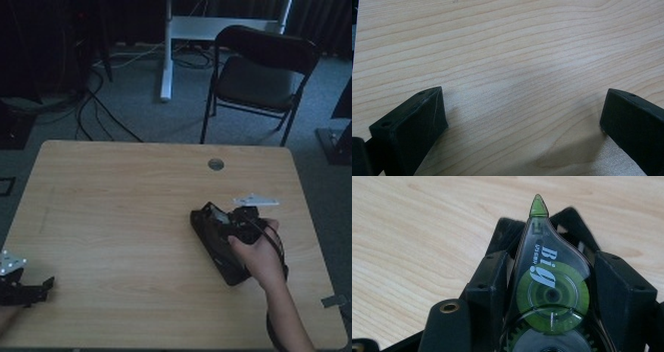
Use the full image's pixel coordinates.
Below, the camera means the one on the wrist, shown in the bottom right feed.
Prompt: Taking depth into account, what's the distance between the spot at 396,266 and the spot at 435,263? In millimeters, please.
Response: 45 mm

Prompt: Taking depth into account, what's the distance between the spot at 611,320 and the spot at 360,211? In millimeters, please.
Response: 346 mm

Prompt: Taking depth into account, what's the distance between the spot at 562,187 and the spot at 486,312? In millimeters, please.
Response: 232 mm

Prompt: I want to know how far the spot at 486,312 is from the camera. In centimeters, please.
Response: 7.4 cm

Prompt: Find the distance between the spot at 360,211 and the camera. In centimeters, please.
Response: 31.8 cm

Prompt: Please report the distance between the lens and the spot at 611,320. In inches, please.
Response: 3.1 in

